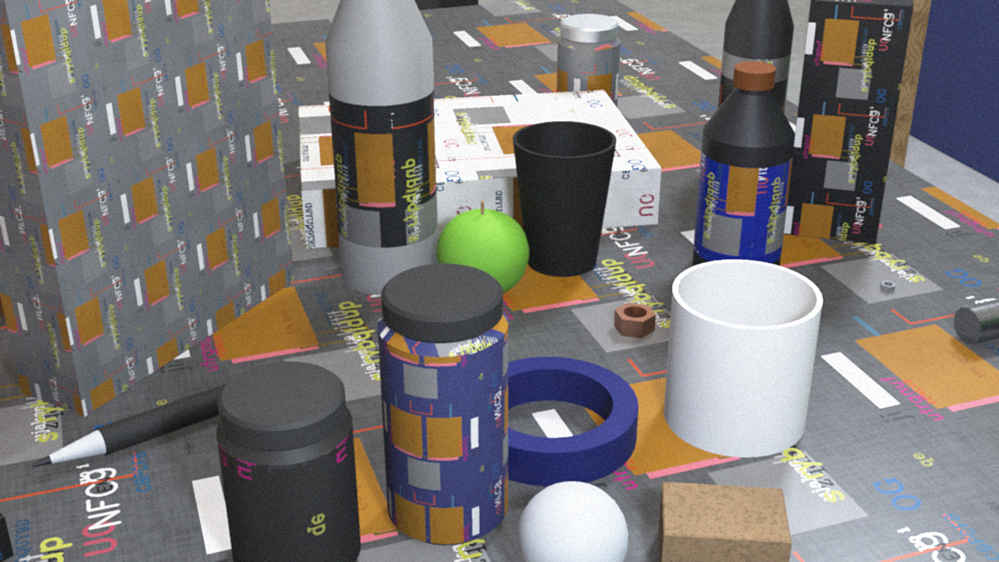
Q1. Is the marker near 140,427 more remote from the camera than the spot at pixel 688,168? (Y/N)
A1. N

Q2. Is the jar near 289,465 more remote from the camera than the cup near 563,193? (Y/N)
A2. N

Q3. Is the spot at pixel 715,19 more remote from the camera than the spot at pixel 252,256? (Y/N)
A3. Y

